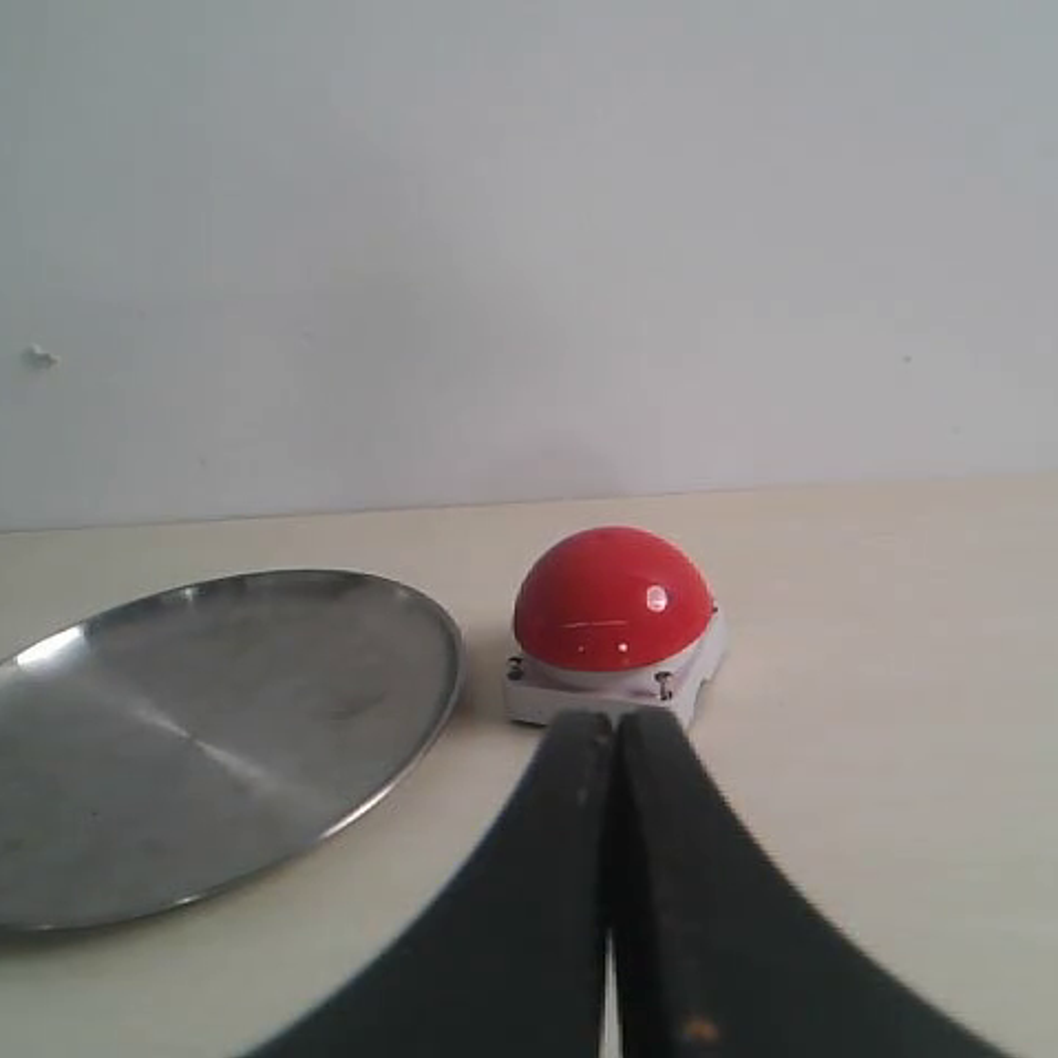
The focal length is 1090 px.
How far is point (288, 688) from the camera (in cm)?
53.7
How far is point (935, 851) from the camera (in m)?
0.397
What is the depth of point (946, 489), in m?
0.670
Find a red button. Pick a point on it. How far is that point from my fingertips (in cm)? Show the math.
Where the fingertips would meet: pixel (604, 775), depth ~ 12.0 cm
Red button: pixel (615, 597), depth ~ 46.5 cm
Forward = object depth - fingertip depth = 46.5 - 12.0 = 34.5 cm
Right of the fingertips ~ 0.3 cm
Down from the fingertips ~ 1.6 cm
Total distance = sqrt(forward**2 + right**2 + down**2) = sqrt(34.5**2 + 0.3**2 + 1.6**2) = 34.5 cm
